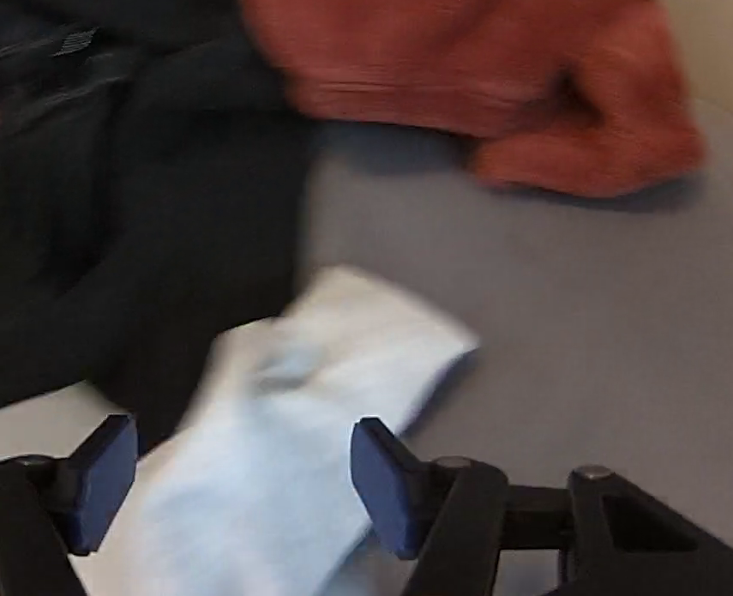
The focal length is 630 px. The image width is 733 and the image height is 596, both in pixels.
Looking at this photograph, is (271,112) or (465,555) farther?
(271,112)

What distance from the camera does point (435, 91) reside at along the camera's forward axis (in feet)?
0.921

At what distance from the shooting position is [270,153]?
33.2 centimetres

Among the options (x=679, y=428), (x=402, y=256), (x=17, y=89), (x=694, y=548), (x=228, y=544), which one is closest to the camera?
(x=694, y=548)

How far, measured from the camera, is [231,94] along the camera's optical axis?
30.7cm

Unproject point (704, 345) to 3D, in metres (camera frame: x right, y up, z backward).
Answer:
(0.160, -0.023, -0.272)

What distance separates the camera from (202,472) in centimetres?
21.2

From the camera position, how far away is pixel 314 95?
28.7 cm

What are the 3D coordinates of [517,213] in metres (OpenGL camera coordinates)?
(0.075, 0.040, -0.310)

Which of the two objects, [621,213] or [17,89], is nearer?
[621,213]

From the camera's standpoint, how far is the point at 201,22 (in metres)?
0.363

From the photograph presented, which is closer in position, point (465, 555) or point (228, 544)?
point (465, 555)

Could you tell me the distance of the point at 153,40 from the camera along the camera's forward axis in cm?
36.6

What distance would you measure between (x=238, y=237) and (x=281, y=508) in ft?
0.497

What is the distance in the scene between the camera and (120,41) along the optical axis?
37.9 cm

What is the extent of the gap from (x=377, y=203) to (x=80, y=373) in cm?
19.0

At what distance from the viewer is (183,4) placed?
14.09 inches

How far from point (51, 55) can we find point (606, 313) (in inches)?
15.06

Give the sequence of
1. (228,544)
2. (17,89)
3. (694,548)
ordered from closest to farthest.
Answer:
(694,548) → (228,544) → (17,89)

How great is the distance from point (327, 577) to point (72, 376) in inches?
7.83

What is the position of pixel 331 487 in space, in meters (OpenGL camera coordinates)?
(-0.011, -0.070, -0.231)

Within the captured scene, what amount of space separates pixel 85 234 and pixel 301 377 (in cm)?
19.6

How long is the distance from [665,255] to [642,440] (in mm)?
100
